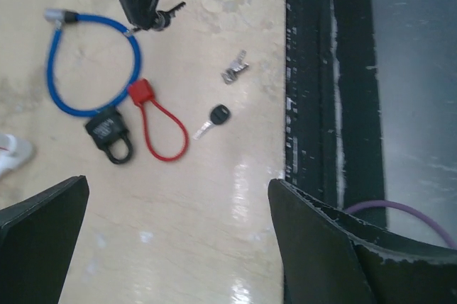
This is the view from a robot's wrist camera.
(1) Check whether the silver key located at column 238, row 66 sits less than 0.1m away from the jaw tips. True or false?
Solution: false
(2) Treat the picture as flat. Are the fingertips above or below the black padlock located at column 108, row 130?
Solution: In the picture, the fingertips are below the black padlock located at column 108, row 130.
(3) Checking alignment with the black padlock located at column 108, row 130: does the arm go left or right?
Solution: The black padlock located at column 108, row 130 lies to the gripper's left.
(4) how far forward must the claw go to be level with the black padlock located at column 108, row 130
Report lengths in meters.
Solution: Projected onto the approach axis, the distance from the fingertips to the black padlock located at column 108, row 130 comes to 0.226m.
